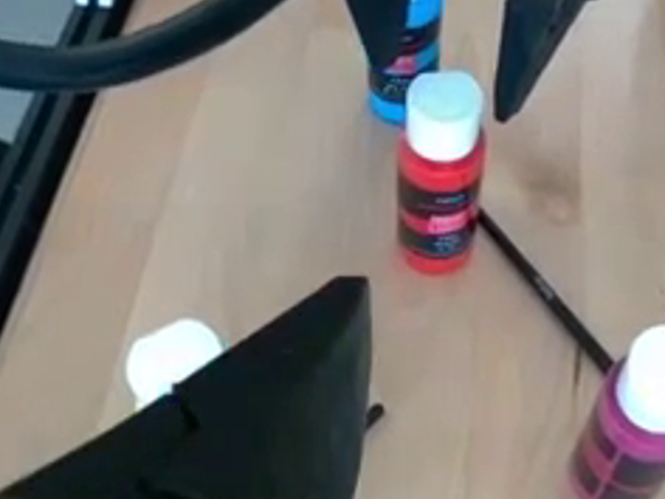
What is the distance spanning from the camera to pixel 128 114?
0.453 m

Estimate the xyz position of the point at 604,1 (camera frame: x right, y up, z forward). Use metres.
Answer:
(0.149, 0.136, 0.476)

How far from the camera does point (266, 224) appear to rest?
41.6cm

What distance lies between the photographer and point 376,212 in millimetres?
414

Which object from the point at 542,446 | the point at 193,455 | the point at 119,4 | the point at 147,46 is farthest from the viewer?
the point at 119,4

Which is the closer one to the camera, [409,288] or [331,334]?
[331,334]

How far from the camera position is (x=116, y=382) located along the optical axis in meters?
0.382

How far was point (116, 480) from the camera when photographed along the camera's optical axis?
0.212 feet

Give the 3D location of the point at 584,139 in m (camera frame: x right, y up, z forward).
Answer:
(0.123, 0.053, 0.429)

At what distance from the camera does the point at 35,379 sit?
1.265 feet

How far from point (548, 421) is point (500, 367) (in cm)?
2.9

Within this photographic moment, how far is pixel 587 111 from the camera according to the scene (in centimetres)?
43.7

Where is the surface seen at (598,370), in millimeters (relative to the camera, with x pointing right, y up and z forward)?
(109, -49, 368)

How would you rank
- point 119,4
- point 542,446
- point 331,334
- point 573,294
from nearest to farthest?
point 331,334
point 542,446
point 573,294
point 119,4

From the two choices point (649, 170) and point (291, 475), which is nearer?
point (291, 475)

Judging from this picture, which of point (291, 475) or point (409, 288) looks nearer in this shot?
point (291, 475)

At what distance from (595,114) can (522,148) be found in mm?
44

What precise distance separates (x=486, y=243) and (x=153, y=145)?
16.3 cm

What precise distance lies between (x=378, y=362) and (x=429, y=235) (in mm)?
55

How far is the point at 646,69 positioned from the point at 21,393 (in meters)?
0.324

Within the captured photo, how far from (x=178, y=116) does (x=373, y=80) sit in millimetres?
96

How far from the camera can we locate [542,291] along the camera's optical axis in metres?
0.383

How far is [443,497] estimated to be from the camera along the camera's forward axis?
1.139 ft
